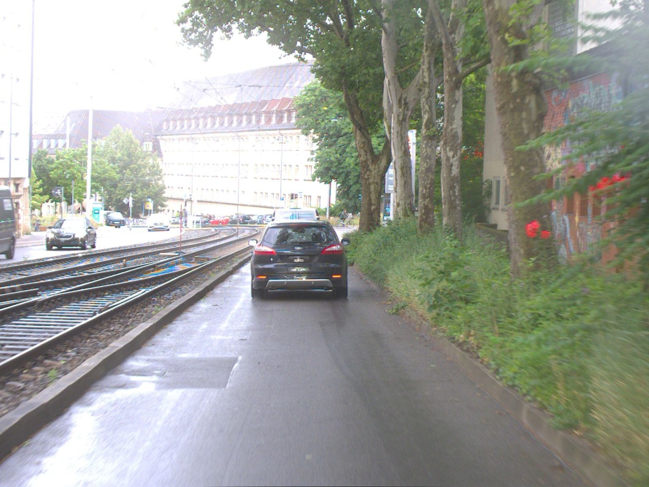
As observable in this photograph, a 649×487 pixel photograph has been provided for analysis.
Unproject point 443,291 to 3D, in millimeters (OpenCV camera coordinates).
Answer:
(1494, 602, 17529)

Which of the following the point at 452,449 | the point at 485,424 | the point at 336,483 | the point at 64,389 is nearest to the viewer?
the point at 336,483

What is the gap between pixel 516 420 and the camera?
9.92 metres

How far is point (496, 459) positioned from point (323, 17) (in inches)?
1713

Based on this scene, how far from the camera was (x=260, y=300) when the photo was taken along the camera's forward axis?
24.6m

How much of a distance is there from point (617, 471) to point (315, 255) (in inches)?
683

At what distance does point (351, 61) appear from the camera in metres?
48.3

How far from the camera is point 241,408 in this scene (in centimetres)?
1071

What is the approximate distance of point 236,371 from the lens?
44.2ft

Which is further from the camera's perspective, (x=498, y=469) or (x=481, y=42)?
(x=481, y=42)

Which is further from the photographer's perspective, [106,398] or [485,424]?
[106,398]

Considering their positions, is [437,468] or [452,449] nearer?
[437,468]

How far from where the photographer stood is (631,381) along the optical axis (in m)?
7.49

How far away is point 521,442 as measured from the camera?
9128 mm

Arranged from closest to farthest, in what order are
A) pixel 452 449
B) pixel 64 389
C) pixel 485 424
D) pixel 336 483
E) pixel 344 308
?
pixel 336 483 < pixel 452 449 < pixel 485 424 < pixel 64 389 < pixel 344 308

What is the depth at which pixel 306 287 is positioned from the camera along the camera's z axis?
25624 millimetres

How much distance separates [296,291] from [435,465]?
61.2ft

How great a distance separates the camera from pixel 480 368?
13312 millimetres

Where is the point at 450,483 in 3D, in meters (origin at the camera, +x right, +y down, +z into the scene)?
(0.69, 1.31, 7.64)

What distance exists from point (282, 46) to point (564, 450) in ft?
170

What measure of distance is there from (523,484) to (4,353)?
9.00 meters

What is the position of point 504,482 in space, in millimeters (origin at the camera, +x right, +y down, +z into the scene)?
(1006, 1330, 7790)

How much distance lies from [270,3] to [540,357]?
135ft
